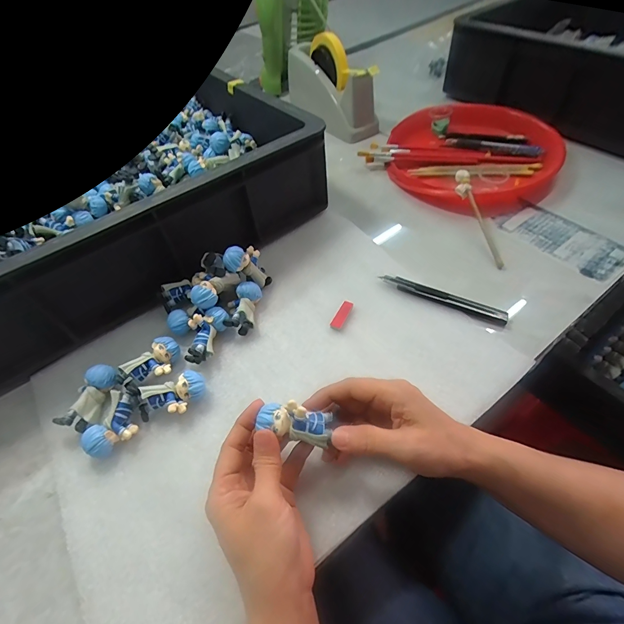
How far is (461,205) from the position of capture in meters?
0.46

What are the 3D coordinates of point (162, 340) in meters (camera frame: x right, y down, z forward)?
(-0.152, 0.029, 0.356)

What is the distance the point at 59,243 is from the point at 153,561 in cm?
28.2

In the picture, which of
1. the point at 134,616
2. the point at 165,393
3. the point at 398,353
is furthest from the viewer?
the point at 398,353

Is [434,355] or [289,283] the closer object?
[434,355]

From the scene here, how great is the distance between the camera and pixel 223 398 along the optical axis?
0.34 metres

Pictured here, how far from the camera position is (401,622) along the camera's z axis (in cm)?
37.5

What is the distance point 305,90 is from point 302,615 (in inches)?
30.94

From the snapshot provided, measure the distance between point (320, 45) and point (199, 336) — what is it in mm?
581

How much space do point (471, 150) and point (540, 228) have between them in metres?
0.19

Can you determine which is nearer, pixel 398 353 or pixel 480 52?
pixel 398 353

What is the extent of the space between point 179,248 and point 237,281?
0.242 ft

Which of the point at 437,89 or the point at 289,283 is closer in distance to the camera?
the point at 289,283

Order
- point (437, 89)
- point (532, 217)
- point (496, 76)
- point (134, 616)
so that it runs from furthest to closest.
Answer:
point (437, 89), point (496, 76), point (532, 217), point (134, 616)

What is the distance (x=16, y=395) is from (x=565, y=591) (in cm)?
59.6

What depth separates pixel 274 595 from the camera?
8.01 inches

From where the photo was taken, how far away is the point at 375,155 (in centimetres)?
56.5

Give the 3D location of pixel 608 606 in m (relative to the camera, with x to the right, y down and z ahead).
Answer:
(0.297, 0.296, 0.352)

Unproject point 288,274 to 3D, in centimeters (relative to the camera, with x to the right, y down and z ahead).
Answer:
(-2.9, -4.7, 43.3)

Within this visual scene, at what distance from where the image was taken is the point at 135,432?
0.32 m

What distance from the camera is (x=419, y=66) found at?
808 mm

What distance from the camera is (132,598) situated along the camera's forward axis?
246mm

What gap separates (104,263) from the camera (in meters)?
0.37
